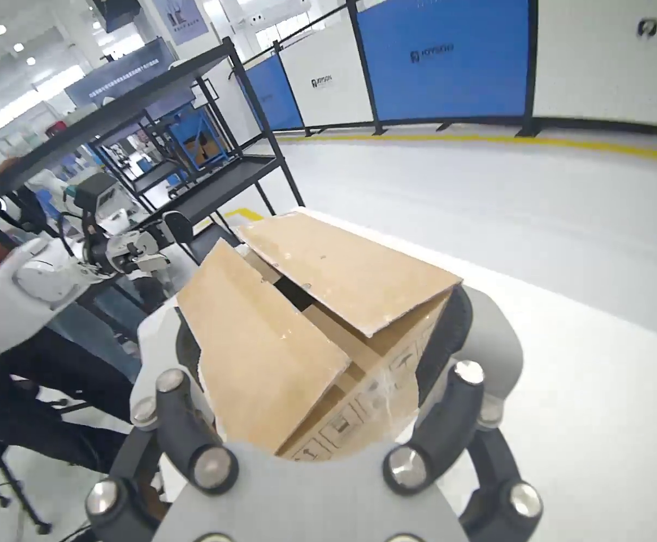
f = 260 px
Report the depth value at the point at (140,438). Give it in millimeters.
About 73 millimeters
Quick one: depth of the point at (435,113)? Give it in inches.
About 93.2 inches
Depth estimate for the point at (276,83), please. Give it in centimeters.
About 339.0 centimeters
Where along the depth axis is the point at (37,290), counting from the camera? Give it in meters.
About 0.395 meters
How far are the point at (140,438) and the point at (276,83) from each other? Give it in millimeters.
About 4170 millimeters
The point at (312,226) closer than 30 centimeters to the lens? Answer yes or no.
No
